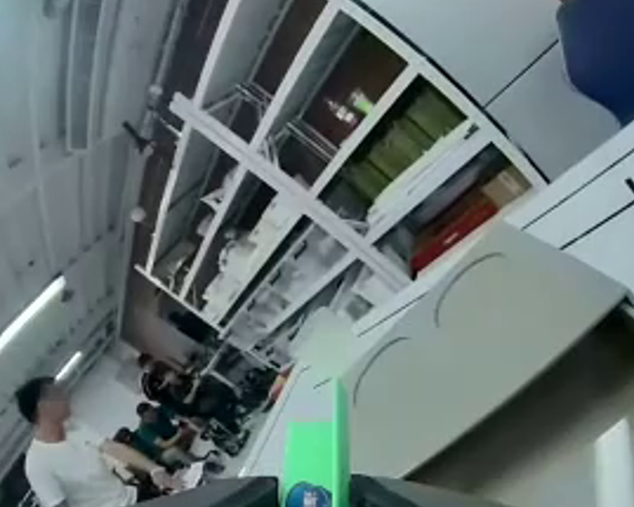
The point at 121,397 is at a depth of 4.4 meters.
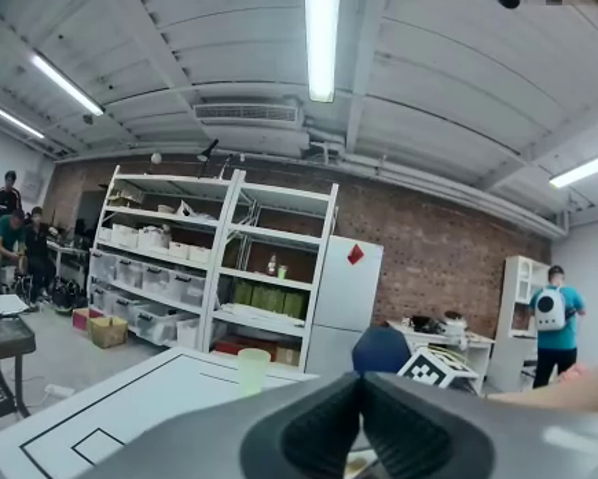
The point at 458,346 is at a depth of 1.4 meters.
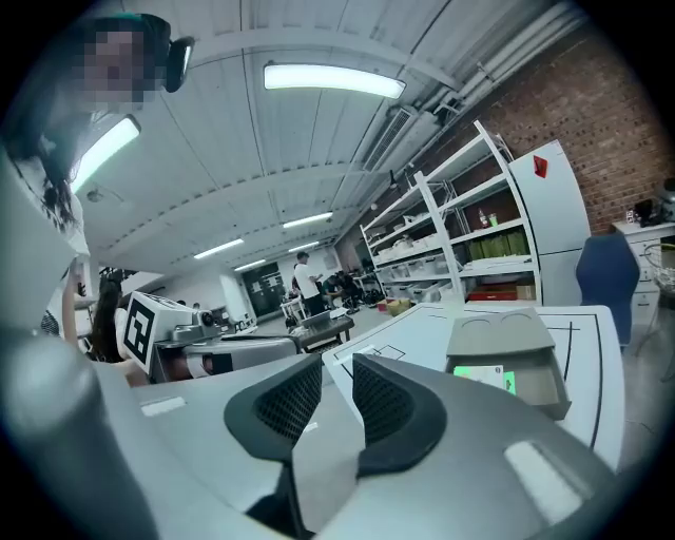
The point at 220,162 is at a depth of 1.5 meters.
